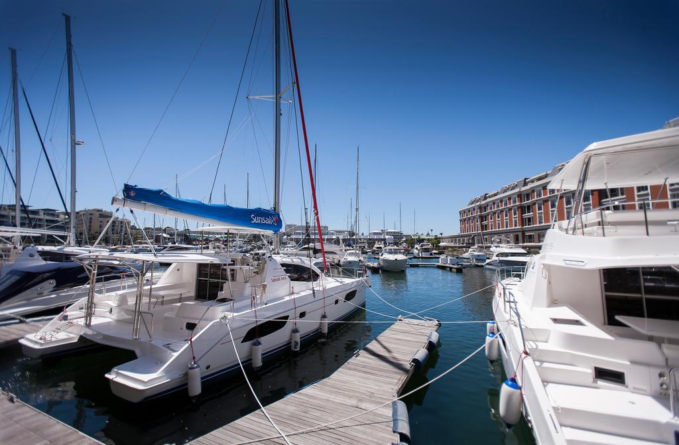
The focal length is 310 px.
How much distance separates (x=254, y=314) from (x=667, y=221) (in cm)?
827

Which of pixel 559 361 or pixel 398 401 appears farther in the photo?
pixel 398 401

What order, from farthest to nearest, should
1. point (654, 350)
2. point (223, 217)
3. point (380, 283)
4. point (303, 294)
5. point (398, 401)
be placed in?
point (380, 283)
point (303, 294)
point (223, 217)
point (398, 401)
point (654, 350)

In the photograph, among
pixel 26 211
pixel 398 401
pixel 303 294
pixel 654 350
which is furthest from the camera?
pixel 26 211

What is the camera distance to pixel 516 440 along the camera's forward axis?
5.42 metres

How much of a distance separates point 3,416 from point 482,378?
9385 millimetres

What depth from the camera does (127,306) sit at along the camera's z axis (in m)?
7.86

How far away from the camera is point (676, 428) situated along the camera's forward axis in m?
3.46

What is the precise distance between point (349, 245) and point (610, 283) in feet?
171

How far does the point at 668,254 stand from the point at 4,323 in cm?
1619

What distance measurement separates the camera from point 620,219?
5539mm

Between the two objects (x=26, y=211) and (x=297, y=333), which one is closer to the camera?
(x=297, y=333)

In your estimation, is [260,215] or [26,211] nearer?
[260,215]

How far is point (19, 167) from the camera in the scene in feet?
52.2

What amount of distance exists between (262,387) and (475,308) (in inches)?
512

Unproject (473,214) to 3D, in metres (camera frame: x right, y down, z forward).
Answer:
(29.30, -1.75, 68.38)

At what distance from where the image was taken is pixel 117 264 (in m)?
6.64

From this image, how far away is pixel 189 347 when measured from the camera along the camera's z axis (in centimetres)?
625

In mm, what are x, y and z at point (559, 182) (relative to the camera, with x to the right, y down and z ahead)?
(5621, -1031, 7949)

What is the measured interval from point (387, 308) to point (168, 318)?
1170 cm

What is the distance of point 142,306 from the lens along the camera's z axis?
27.2 feet

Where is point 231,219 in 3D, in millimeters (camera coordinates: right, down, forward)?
(-2876, -88, 8320)

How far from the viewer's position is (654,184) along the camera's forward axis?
26.3 feet
